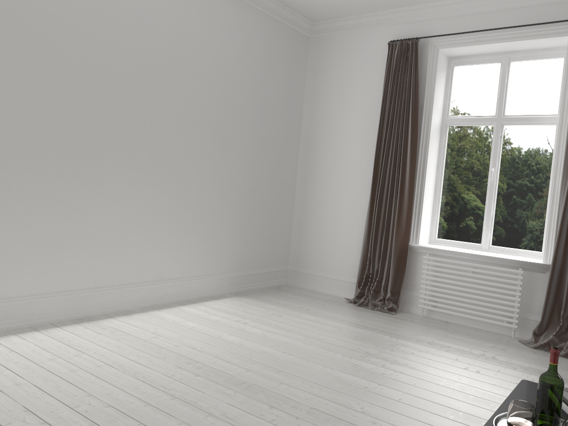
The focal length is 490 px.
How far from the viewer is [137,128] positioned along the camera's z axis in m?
3.95

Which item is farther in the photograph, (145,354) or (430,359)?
(430,359)

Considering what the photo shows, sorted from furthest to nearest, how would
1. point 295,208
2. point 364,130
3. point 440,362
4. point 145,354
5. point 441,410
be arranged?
point 295,208
point 364,130
point 440,362
point 145,354
point 441,410

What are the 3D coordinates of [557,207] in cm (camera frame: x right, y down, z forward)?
(230, -5, 414)

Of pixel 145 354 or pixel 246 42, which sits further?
pixel 246 42

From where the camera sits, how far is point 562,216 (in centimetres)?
399

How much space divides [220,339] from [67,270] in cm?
123

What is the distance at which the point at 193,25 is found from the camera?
170 inches

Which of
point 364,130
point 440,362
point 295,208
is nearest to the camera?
point 440,362

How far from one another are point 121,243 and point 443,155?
327 centimetres

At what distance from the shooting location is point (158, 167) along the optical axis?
4.15 metres

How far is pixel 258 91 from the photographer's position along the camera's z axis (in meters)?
5.07

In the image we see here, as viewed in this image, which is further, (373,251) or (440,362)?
(373,251)

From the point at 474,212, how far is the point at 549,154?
0.85m

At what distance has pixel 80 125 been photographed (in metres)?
3.56

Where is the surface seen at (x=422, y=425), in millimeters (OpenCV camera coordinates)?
(685, 1046, 2426)

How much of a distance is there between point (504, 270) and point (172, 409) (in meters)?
3.16

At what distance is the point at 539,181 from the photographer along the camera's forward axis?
14.9ft

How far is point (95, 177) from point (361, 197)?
274 centimetres

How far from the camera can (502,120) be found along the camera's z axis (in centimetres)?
473

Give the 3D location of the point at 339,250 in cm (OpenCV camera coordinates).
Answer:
(61, 42, 541)

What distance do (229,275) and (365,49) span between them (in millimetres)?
2798

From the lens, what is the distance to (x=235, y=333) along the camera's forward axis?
367cm
